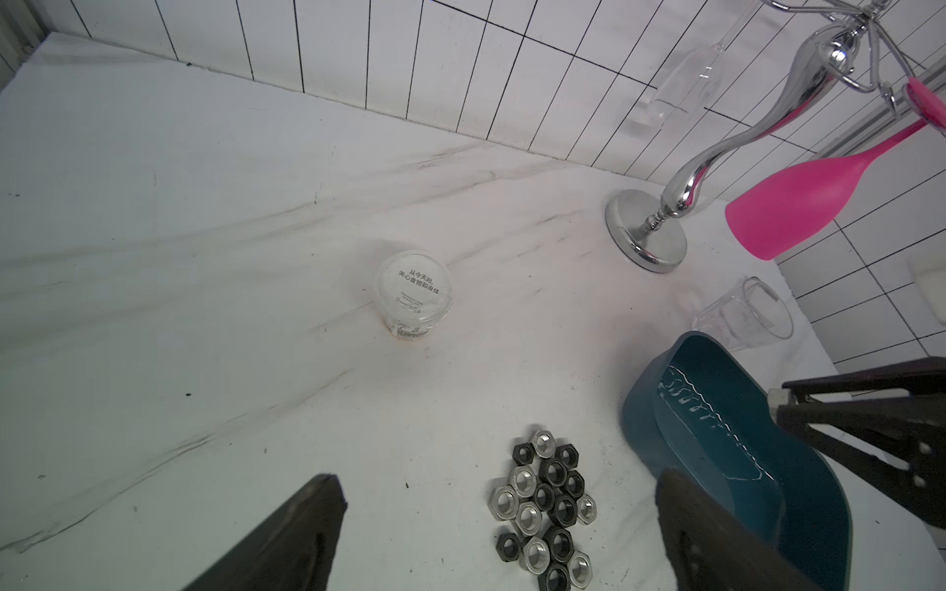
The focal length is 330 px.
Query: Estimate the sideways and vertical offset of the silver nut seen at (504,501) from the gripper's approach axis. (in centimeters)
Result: right 1.3cm, then down 19.6cm
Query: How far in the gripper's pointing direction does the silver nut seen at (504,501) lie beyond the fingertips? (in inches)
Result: 4.9in
